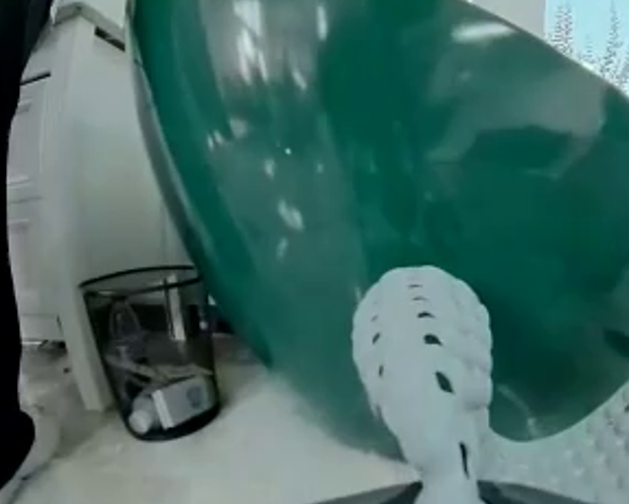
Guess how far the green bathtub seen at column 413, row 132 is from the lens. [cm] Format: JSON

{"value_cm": 29.1}

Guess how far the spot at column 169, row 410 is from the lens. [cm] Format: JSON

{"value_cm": 56.3}

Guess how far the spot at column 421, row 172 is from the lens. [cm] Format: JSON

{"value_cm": 29.9}

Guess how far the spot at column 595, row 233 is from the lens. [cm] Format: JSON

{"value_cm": 29.4}

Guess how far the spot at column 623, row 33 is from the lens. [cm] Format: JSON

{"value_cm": 214.0}

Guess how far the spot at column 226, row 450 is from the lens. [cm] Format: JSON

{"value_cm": 51.7}

